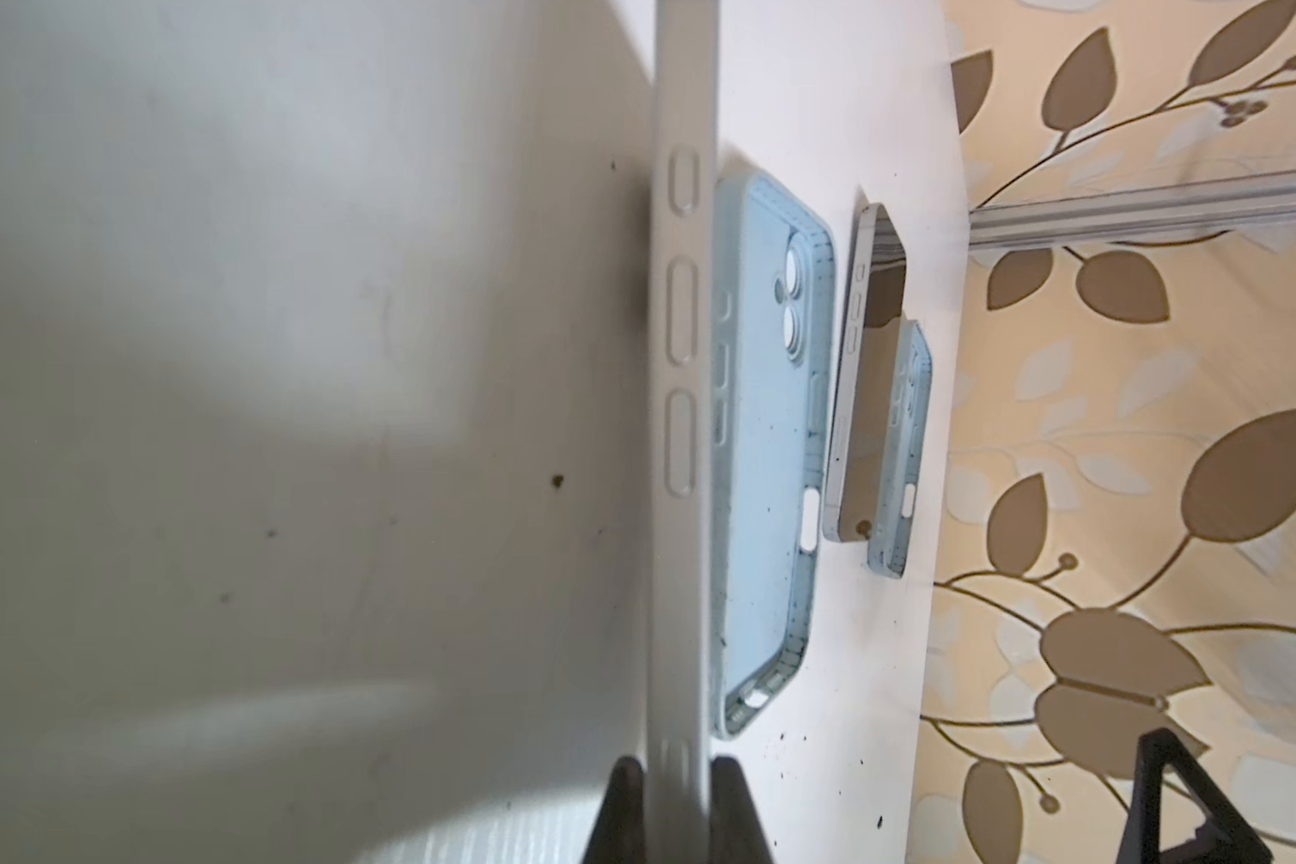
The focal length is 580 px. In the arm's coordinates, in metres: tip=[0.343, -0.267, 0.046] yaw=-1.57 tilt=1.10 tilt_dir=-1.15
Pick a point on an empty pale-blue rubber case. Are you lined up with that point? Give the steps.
Empty pale-blue rubber case: pixel (764, 486)
Going straight down, the gripper lands at: (534, 746)
Gap right in the picture ≈ 0.100 m
Gap up in the picture ≈ 0.035 m
Picture right, in the arm's axes = (cos(yaw), sin(yaw)) = (cos(-1.57), sin(-1.57)) = (0.001, -1.000)
Picture up, in the arm's axes = (-sin(yaw), cos(yaw)) = (1.000, 0.001)
Move = gap right × picture right + gap up × picture up = 0.100 × (0.001, -1.000) + 0.035 × (1.000, 0.001) = (0.035, -0.100) m
New position = tip + move = (0.343, -0.267) + (0.035, -0.100) = (0.378, -0.367) m
Length of the move = √(0.035² + (-0.100)²) = 0.106 m
Lined up (within 0.02 m)? 0.106 ≥ 0.02, so no
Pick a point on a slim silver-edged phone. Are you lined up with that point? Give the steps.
Slim silver-edged phone: pixel (685, 307)
Going straight down, the gripper lands at: (534, 746)
Gap right in the picture ≈ -0.014 m (measured in the arm's xy plane; from this camera angle, the point appears right of the landing spot)
Gap up in the picture ≈ 0.071 m
Picture right, in the arm's axes = (cos(yaw), sin(yaw)) = (cos(-1.57), sin(-1.57)) = (0.001, -1.000)
Picture up, in the arm's axes = (-sin(yaw), cos(yaw)) = (1.000, 0.001)
Move = gap right × picture right + gap up × picture up = -0.014 × (0.001, -1.000) + 0.071 × (1.000, 0.001) = (0.071, 0.014) m
New position = tip + move = (0.343, -0.267) + (0.071, 0.014) = (0.414, -0.253) m
Length of the move = √(0.071² + 0.014²) = 0.072 m
Lined up (within 0.02 m)? 0.072 ≥ 0.02, so no
